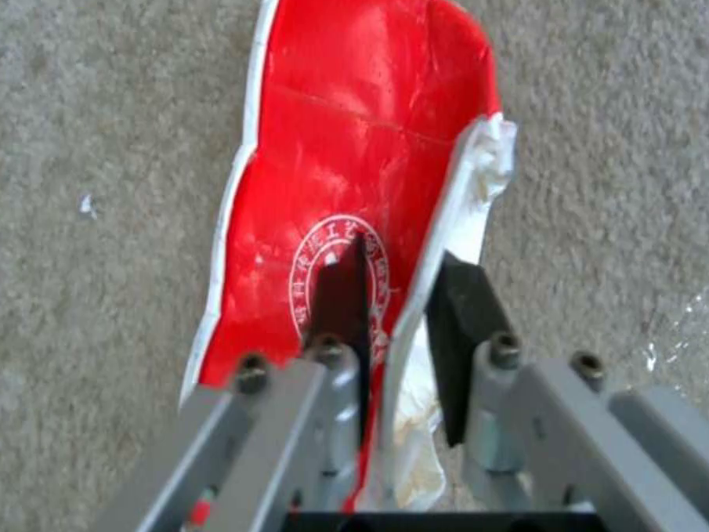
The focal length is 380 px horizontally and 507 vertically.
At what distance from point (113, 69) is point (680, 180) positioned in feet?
0.71

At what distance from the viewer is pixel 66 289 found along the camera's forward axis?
0.15 meters

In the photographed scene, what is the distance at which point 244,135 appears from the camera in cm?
13.7

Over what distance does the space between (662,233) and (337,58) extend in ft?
0.42

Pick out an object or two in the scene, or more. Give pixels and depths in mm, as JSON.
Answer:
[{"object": "flattened red-white paper cup", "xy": [352, 139], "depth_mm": 123}]

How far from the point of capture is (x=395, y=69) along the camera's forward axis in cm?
12.0

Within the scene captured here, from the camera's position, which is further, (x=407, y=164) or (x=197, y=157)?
(x=197, y=157)

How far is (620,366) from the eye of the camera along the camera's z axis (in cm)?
13.9

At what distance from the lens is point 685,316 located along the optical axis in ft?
0.45

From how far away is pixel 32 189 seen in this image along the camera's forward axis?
0.15 meters

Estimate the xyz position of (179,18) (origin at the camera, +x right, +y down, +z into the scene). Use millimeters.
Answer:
(-66, -71, 145)

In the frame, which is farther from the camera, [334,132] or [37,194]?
[37,194]

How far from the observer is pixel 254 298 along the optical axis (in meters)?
0.13

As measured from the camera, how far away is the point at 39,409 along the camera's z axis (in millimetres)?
148

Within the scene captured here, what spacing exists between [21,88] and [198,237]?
0.08 m

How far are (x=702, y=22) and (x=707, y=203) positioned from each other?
50 mm

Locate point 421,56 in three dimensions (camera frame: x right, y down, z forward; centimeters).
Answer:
(2.1, -4.9, 11.9)
